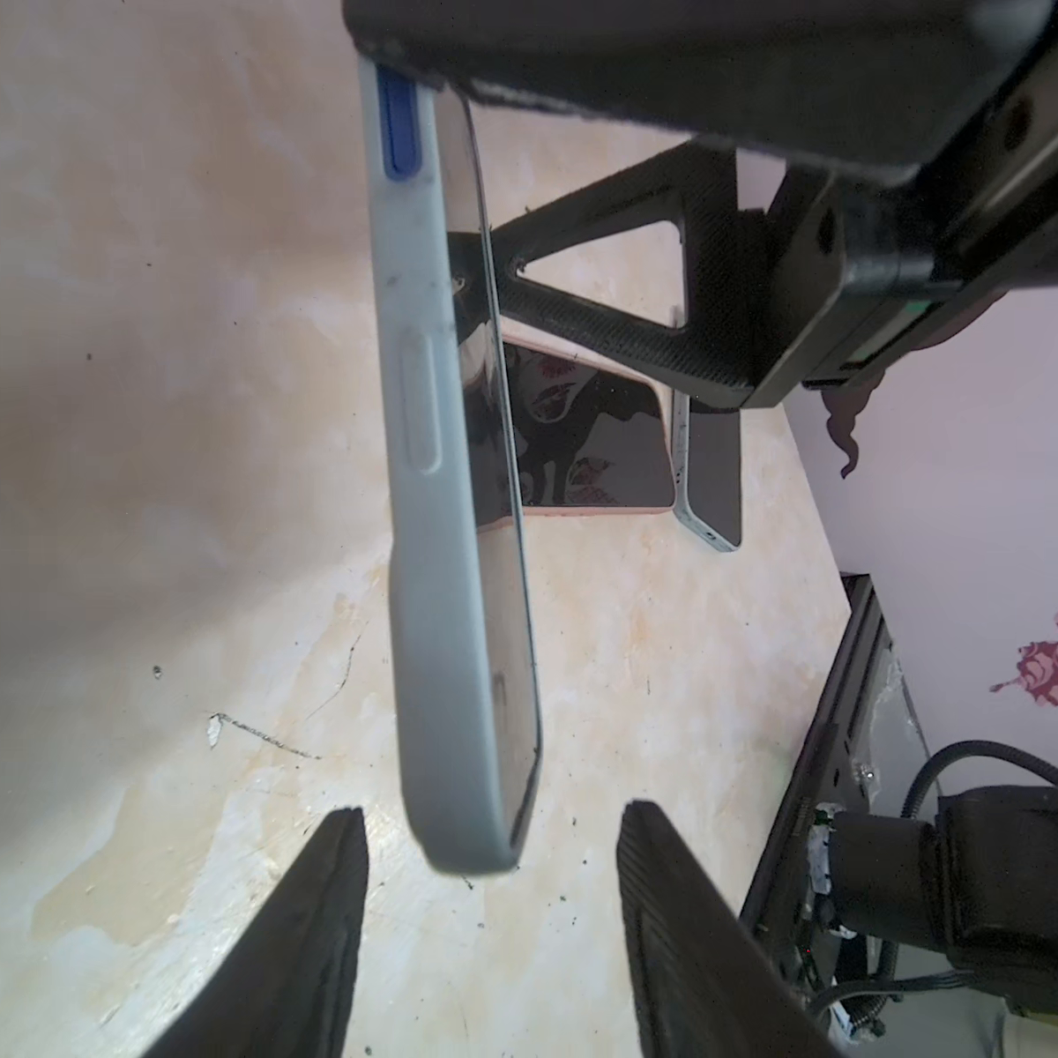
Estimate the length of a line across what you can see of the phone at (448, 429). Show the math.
Physical size ≈ 9.6 cm
Opposite edges: (425, 87), (478, 873)
Apparent size = √((478 - 425)² + (873 - 87)²) = 788 px
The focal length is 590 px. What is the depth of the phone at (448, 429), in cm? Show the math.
Distance = focal length × physical size / apparent size = 590 × 9.6 / 788 = 7.2 cm
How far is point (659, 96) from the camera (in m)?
0.069
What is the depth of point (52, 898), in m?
0.129
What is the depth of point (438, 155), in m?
0.081
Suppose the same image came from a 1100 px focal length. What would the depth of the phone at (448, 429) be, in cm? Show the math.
Distance = focal length × physical size / apparent size = 1100 × 9.6 / 788 = 13.4 cm
